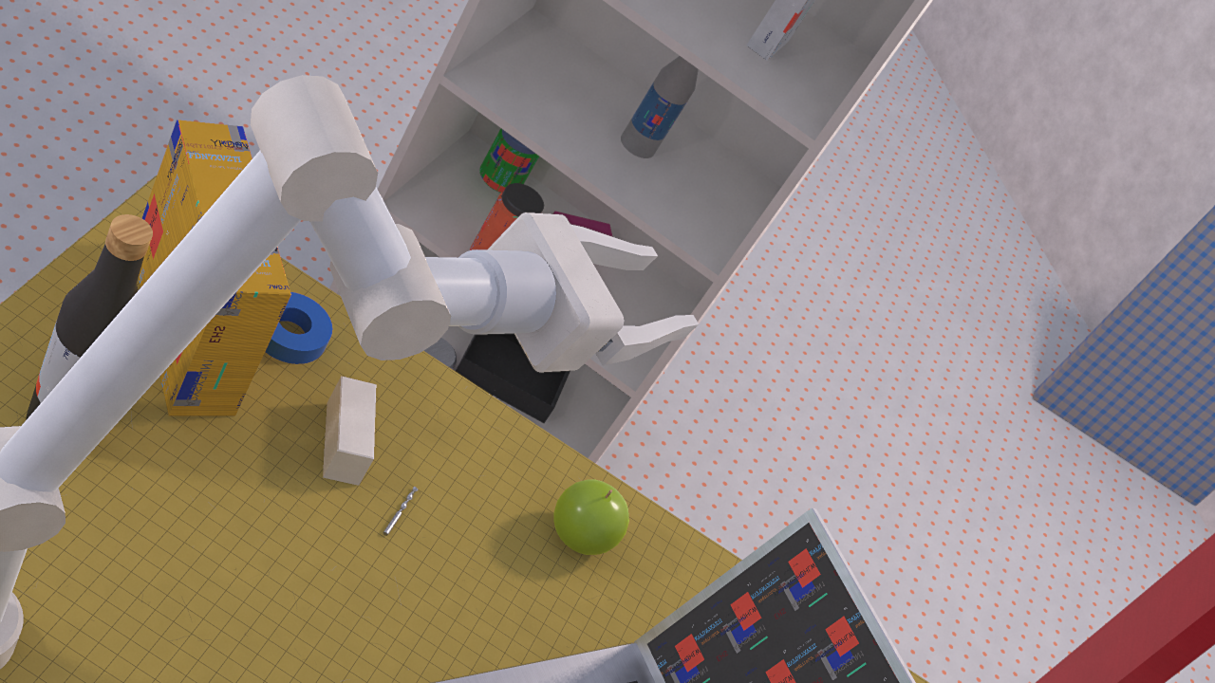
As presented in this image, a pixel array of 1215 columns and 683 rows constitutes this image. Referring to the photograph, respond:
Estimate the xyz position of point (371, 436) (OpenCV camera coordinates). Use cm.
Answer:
(-20.4, 8.2, 139.1)

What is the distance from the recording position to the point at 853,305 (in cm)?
353.5

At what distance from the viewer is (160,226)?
4.573ft

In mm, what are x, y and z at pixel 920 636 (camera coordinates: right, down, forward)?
(572, 541, 2942)

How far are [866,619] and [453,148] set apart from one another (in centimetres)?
167.1

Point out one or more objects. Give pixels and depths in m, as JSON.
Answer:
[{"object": "block", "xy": [349, 431], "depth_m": 1.384}]

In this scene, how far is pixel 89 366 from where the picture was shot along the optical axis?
96.1 cm

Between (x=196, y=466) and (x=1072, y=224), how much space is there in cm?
305.5

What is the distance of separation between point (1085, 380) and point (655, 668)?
2367mm

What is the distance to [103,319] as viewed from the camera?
119.6 centimetres

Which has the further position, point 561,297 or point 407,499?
point 407,499

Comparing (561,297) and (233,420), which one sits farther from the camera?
(233,420)

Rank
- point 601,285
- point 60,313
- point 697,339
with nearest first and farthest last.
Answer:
point 601,285 < point 60,313 < point 697,339

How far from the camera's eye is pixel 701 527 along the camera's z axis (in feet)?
9.444

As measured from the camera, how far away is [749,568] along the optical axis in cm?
135.7

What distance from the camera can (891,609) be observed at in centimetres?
295.7

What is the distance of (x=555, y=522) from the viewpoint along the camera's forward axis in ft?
4.742

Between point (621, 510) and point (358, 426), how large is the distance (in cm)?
24.5
